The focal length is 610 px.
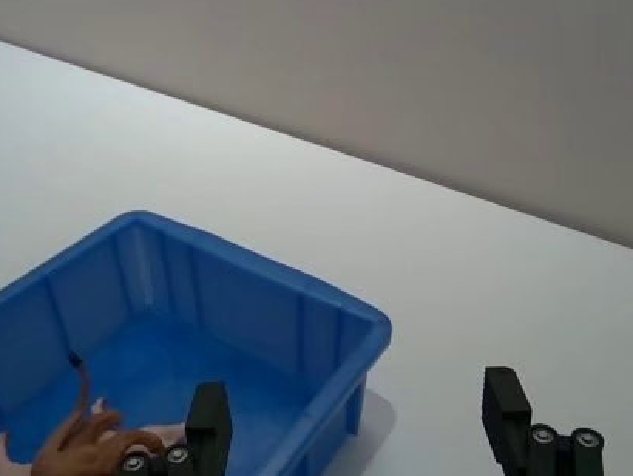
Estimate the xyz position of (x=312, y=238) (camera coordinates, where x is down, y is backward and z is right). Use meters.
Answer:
(0.001, -0.468, -0.003)

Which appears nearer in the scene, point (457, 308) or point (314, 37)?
point (457, 308)

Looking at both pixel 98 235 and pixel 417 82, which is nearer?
pixel 98 235

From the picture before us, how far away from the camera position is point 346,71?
0.537 meters

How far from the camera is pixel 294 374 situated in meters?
0.351

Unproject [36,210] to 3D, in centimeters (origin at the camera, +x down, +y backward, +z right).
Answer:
(-2.1, -48.7, -22.1)

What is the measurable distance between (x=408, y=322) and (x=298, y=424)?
164 mm

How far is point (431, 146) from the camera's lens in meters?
0.530

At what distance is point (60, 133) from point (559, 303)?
0.471 metres

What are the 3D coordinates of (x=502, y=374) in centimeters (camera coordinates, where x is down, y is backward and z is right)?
(3.8, -16.8, 5.2)

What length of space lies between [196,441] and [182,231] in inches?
8.14

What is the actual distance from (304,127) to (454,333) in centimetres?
28.3

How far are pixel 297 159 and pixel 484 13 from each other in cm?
20.6

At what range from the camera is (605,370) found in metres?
0.367

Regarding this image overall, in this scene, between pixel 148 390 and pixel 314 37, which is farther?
pixel 314 37

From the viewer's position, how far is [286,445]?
0.790 ft

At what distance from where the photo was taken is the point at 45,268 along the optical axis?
1.053 ft

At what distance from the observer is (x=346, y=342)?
1.026 ft

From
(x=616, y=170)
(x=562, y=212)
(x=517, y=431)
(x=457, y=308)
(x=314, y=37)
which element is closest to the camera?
(x=517, y=431)

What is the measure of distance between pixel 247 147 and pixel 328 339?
0.300 meters

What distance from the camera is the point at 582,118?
44.7cm

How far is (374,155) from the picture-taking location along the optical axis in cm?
56.7

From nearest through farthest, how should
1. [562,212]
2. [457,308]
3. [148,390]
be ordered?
[148,390] → [457,308] → [562,212]
